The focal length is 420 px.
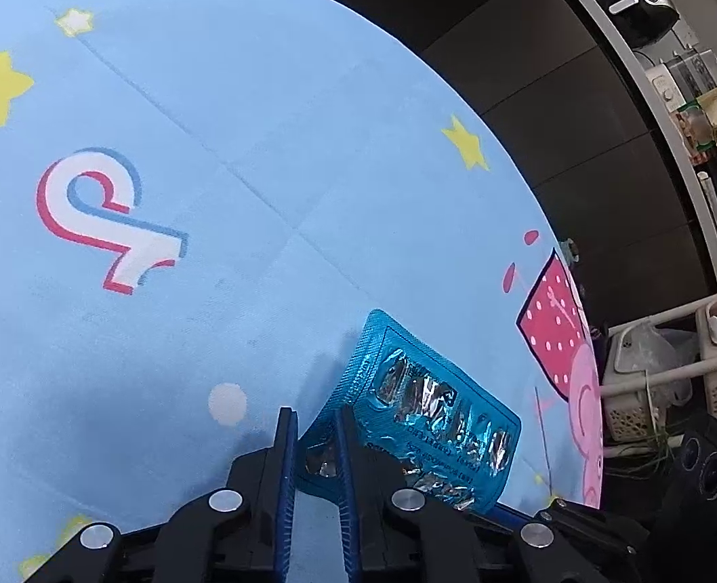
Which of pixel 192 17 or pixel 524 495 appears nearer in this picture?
pixel 192 17

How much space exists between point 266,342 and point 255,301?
0.015m

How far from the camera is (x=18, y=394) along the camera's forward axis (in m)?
0.083

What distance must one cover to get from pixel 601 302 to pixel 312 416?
1448mm

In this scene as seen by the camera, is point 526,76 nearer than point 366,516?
No

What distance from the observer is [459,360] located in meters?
0.207

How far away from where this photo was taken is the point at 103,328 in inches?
4.14

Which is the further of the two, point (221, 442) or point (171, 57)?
point (171, 57)

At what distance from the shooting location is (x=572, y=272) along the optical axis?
133.2cm

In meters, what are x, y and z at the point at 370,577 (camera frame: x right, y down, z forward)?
(0.003, 0.051, 0.063)

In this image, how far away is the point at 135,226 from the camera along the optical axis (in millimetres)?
121

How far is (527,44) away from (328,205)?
1336 millimetres

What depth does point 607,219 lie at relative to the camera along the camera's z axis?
3.862 feet

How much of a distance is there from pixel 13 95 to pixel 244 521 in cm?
15.8

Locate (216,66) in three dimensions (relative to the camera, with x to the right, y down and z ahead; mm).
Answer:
(-62, -105, 164)

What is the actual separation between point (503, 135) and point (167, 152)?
1.391 m

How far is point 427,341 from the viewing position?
7.64 inches

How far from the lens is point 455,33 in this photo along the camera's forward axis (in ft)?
4.055

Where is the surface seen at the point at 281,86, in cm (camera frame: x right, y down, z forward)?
(-3.5, -10.2, 18.5)

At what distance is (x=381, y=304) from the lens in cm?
18.2

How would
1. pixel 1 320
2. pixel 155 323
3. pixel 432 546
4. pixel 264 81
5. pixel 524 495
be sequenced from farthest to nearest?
pixel 524 495, pixel 264 81, pixel 155 323, pixel 1 320, pixel 432 546

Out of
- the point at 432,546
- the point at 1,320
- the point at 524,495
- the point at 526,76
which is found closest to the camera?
the point at 432,546

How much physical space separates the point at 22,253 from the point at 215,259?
6.6cm
